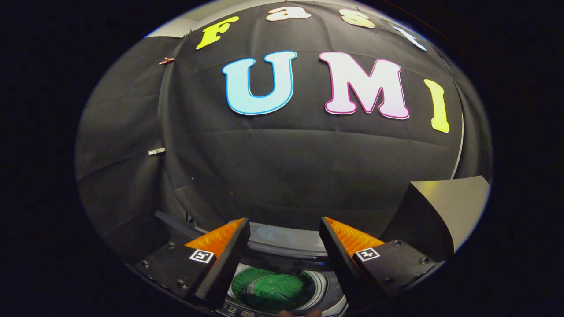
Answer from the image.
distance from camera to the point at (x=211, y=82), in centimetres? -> about 49 centimetres
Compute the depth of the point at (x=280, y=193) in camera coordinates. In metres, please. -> about 0.61 metres
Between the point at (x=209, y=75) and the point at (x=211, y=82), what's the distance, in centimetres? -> about 5 centimetres
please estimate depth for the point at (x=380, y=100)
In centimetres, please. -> about 40 centimetres
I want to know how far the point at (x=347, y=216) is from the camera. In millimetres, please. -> about 588 millimetres
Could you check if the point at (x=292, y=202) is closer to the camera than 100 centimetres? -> yes
